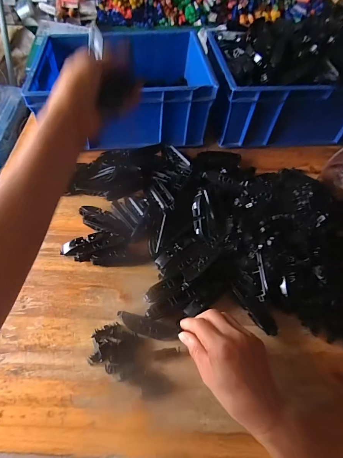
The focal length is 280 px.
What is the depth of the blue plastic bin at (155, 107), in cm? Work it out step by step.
Endpoints: (21, 91), (218, 85)
Real size ≈ 42.0 cm
Size in pixels = √((218 - 21)² + (91 - 85)²) = 197 px
Depth = focal length × real size / size in pixels = 280 × 42.0 / 197 = 59.7 cm
